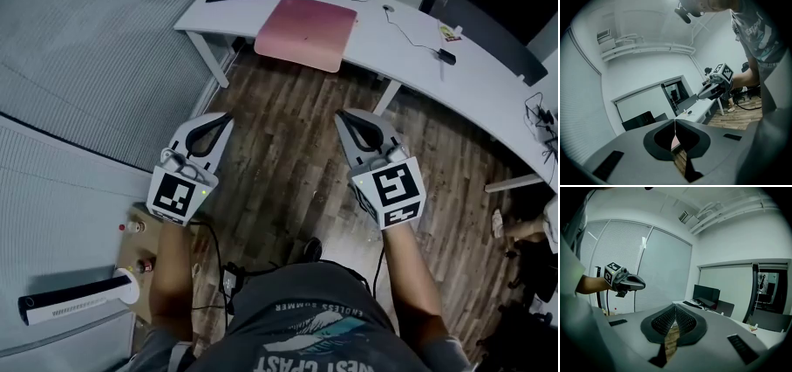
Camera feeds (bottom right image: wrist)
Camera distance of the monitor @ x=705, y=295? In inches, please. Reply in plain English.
The camera sees the monitor @ x=705, y=295 at a depth of 38.7in.

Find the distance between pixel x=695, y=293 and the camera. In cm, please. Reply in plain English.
Pixel x=695, y=293 appears at a camera distance of 123.7cm.

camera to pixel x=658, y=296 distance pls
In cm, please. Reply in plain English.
The distance between the lens and pixel x=658, y=296 is 107.9cm.

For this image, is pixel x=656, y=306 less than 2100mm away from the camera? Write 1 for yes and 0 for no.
1

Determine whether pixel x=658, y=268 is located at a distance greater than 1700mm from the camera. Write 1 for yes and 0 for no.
0

